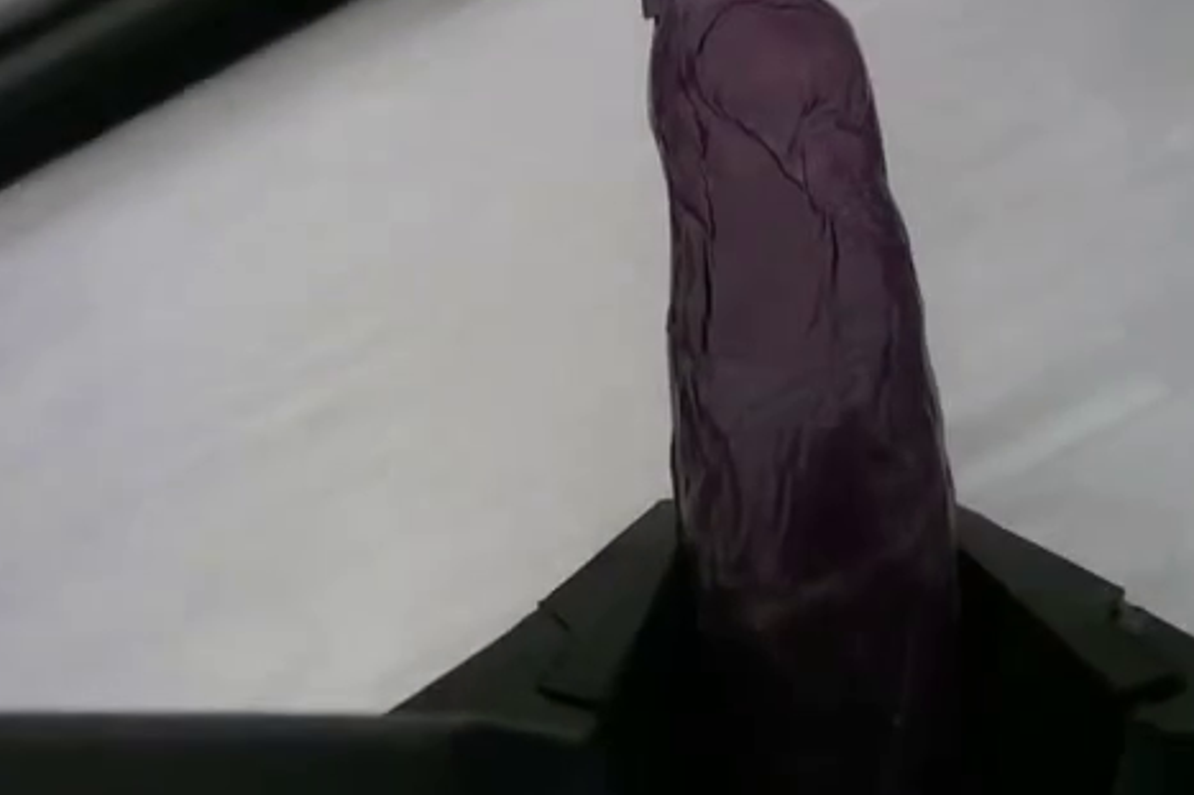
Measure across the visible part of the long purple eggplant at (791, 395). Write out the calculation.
Actual size ≈ 2.7 cm
Edge pixels: (673, 402), (934, 388)
Apparent size = √((934 − 673)² + (402 − 388)²) = 261 px
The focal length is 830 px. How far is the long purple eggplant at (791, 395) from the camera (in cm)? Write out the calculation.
Distance = focal length × actual size ÷ apparent size = 830 × 2.7 ÷ 261 = 8.6 cm
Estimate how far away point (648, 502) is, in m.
0.14
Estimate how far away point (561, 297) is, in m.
0.15
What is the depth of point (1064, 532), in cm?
12.7
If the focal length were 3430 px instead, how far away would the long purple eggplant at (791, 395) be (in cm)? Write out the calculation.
Distance = focal length × actual size ÷ apparent size = 3430 × 2.7 ÷ 261 = 35.5 cm
